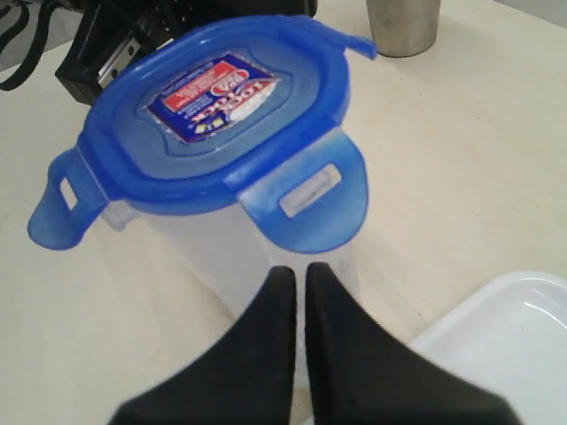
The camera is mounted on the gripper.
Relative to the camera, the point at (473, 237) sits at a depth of 30 cm.
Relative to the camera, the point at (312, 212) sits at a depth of 11 cm.
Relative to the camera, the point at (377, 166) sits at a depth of 36 cm.
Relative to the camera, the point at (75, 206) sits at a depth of 12 cm.
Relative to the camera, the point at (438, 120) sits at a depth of 38 cm.
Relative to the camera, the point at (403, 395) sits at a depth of 6 cm.
